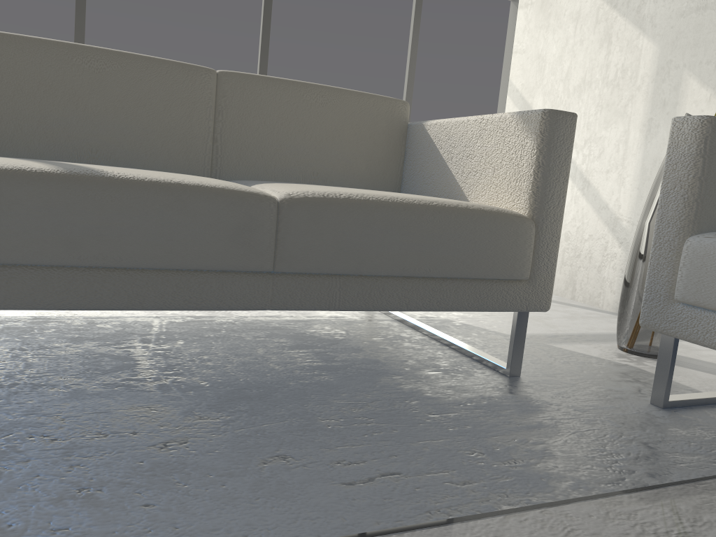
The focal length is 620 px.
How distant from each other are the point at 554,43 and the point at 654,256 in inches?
70.8

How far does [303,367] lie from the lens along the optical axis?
131 centimetres

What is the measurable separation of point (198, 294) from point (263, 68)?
2.78 meters

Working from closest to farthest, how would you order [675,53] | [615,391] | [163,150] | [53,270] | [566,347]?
[53,270] → [615,391] → [163,150] → [566,347] → [675,53]

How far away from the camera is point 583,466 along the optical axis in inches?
37.3

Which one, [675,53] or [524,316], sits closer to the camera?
[524,316]

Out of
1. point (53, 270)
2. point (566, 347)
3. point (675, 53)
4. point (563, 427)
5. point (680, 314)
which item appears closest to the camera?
point (53, 270)

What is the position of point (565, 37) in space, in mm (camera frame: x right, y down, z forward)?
(903, -1006, 2700)

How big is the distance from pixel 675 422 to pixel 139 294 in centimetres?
102

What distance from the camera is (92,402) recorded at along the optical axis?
1.01 metres

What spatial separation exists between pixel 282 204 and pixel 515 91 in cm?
223

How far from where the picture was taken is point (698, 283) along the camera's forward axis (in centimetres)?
117

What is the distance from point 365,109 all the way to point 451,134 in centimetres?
28

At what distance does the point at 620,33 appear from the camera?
2425mm

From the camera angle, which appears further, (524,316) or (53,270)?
(524,316)

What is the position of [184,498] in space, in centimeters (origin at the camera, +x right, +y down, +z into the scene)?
(-21, 28, 74)

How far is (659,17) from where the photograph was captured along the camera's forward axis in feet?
7.44

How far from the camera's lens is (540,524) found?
0.40m

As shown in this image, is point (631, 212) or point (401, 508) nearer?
point (401, 508)

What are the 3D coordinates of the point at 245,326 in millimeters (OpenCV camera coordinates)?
(-293, 150, 1617)

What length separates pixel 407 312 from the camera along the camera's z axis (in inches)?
78.7

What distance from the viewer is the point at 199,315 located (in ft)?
5.52

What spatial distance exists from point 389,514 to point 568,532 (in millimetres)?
402
